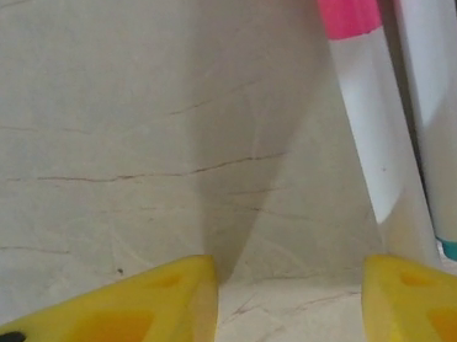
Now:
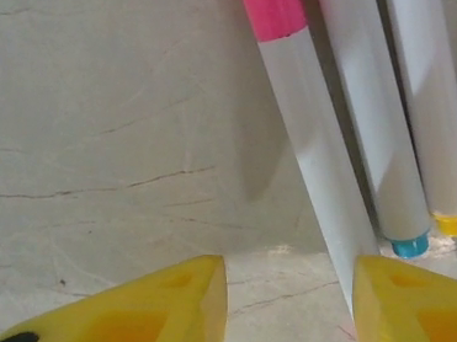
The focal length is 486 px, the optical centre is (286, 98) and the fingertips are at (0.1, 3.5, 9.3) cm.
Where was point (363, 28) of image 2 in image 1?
[436, 15]
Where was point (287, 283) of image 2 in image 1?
[353, 279]
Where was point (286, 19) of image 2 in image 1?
[362, 16]
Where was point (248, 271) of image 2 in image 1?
[313, 265]
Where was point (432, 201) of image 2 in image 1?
out of view
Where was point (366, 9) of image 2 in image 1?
out of view
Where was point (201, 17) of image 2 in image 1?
out of view
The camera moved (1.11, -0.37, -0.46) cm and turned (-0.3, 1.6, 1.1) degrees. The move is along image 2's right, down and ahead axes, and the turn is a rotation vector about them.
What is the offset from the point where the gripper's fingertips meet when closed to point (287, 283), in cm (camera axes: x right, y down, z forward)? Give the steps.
Match in image 1: (353, 279)
Lens distortion: small
Without the rotation = (353, 279) rotated by (0.3, -1.6, -1.1) degrees = (343, 274)
Parallax in x = 343 − 287 = 56 px
Pixels from centre = 343 − 286 = 57 px
Depth = (focal length × move right − pixels from centre × move ahead) ÷ parallax = (486 × 1.11 − 57 × (-0.46)) ÷ 56 = (539.46 − (-26.22)) ÷ 56 = 565.68 ÷ 56 = 10.1 cm
Right of the camera = (x − centre x) × depth ÷ focal length = (287 − 286) × 10.1 ÷ 486 = 0.0 cm
Down from the camera = (y − centre y) × depth ÷ focal length = (283 − 98) × 10.1 ÷ 486 = 3.8 cm
From the fingertips = (right, down, depth) − fingertips = (0.0, 3.8, 10.1) − (0.1, 3.5, 9.3) = (-0.1, 0.3, 0.8) cm
Would closing now pinch that exact spot? maybe
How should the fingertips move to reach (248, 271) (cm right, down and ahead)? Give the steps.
Match in image 1: (313, 265)
Lens distortion: small
Without the rotation = (313, 265) rotated by (0.3, -1.6, -1.1) degrees = (303, 262)
Parallax in x = 303 − 248 = 55 px
Pixels from centre = 303 − 286 = 17 px
Depth = (focal length × move right − pixels from centre × move ahead) ÷ parallax = (486 × 1.11 − 17 × (-0.46)) ÷ 55 = (539.46 − (-7.82)) ÷ 55 = 547.28 ÷ 55 = 10.0 cm
Right of the camera = (x − centre x) × depth ÷ focal length = (248 − 286) × 10.0 ÷ 486 = -0.8 cm
Down from the camera = (y − centre y) × depth ÷ focal length = (271 − 98) × 10.0 ÷ 486 = 3.6 cm
From the fingertips = (right, down, depth) − fingertips = (-0.8, 3.6, 10.0) − (0.1, 3.5, 9.3) = (-0.9, 0.1, 0.7) cm
Would closing now pinch that exact spot? maybe
